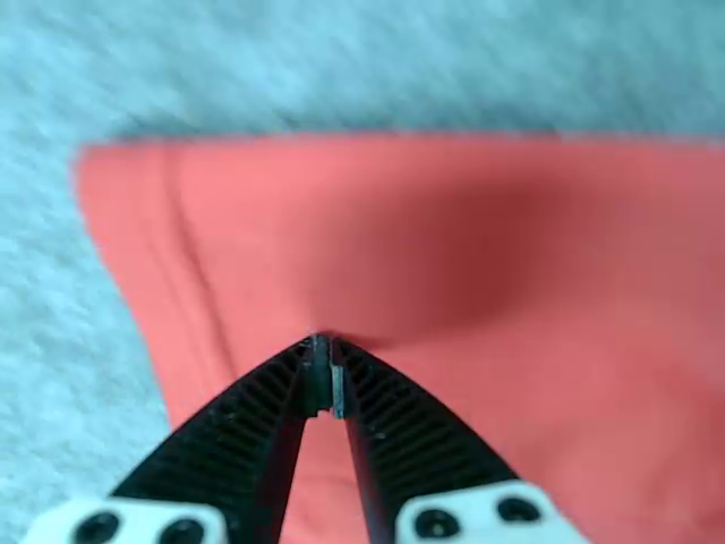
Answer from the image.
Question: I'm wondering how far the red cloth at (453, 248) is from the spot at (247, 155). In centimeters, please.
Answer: about 5.2 centimeters

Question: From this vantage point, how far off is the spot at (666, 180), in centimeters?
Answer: about 11.4 centimeters

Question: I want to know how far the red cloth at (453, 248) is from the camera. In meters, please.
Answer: about 0.122 meters

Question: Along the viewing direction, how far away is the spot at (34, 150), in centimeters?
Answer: about 10.7 centimeters

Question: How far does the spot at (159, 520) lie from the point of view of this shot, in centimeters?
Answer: about 7.3 centimeters

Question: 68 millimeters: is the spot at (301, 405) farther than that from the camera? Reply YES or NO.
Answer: YES

